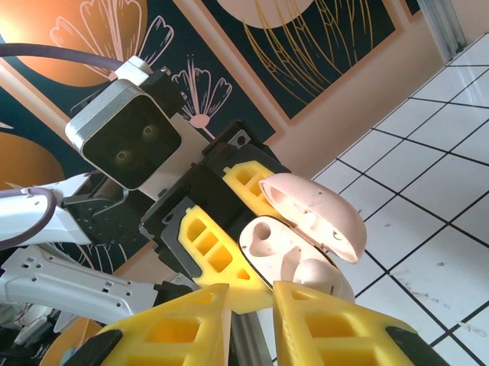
Judging by the wrist camera, the tool tip reaches alignment with the lid at (319,213) by moving up.
The range from the camera to the charging case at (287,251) is 122 mm.
The approach-axis offset between the TCP and the lid at (319,213) is 25 mm.
To bring the tool in line with the lid at (319,213), nudge it right.
